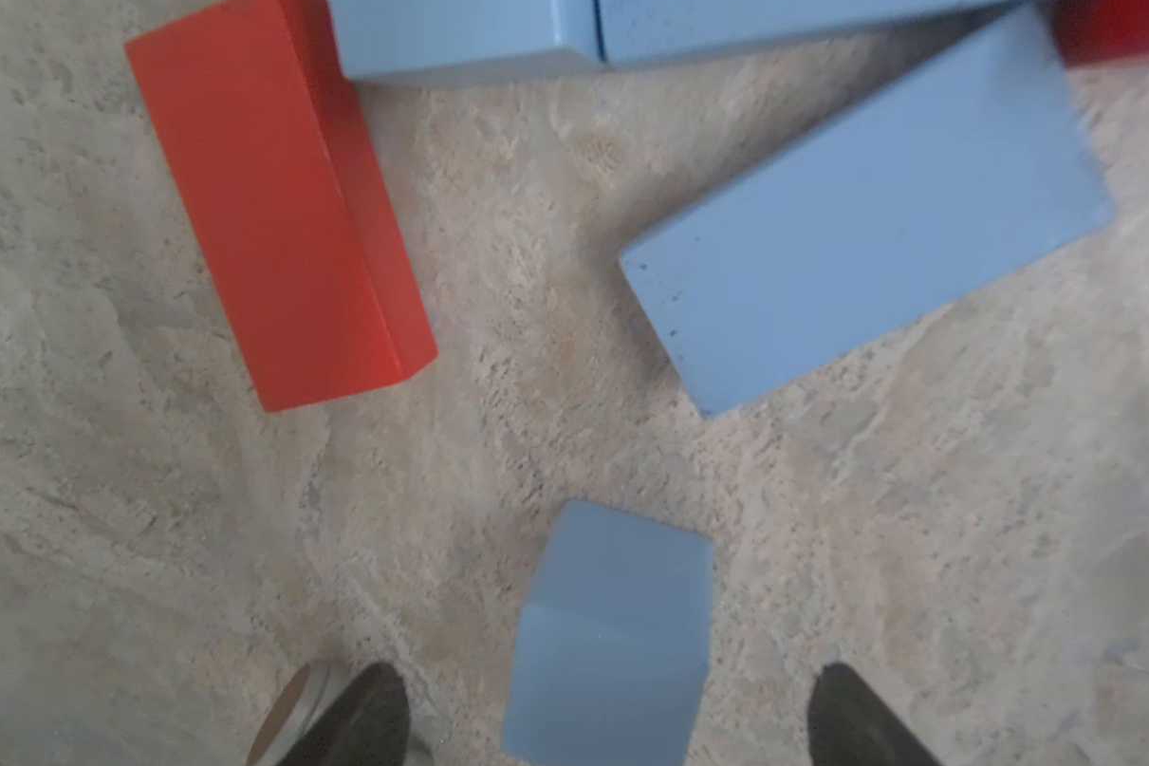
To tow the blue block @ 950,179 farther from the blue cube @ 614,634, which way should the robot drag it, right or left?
right

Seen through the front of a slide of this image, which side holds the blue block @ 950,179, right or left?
right

